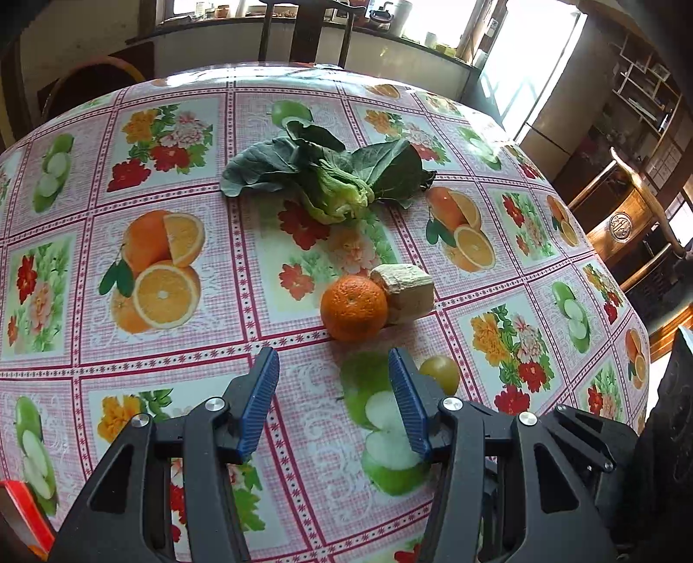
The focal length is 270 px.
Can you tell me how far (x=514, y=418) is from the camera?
63mm

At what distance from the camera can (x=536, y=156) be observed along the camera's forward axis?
1.005 m

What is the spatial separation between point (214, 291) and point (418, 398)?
12.4 centimetres

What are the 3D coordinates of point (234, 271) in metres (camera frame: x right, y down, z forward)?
(-0.061, -0.008, 0.157)

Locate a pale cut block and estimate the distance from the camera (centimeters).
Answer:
(407,292), 14.0 centimeters

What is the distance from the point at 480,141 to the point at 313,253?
318mm

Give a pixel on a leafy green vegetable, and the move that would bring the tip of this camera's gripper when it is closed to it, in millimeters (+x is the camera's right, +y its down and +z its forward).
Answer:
[328,177], offset (-2, -106, 38)

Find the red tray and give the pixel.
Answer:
[26,515]

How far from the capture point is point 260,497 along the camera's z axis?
9.7 centimetres

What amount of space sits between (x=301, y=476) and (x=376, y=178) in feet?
0.689

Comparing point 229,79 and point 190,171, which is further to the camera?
point 229,79

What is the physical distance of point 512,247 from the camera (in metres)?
0.231

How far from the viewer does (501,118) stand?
3.361 feet

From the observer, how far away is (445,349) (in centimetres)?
16.2

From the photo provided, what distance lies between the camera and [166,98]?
0.175 m

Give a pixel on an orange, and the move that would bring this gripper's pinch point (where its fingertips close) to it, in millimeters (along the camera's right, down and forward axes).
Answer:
(353,309), offset (10, -22, -1)

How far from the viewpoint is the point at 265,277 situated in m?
0.160

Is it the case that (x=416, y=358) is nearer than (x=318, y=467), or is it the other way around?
(x=318, y=467)

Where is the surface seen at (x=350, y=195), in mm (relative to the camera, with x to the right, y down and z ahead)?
(11, -57, 165)

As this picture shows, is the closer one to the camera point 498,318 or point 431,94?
point 498,318

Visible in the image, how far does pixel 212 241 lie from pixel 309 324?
84 millimetres

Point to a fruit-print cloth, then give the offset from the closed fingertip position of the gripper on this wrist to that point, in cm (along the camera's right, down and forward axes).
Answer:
[173, 346], offset (-8.8, 0.0, -0.5)
